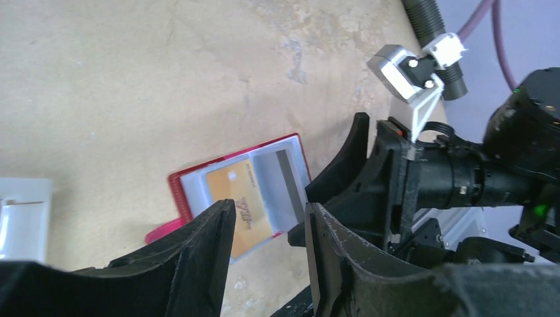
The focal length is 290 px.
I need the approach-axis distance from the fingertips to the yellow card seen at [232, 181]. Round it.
9 centimeters
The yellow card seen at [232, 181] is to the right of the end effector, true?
no
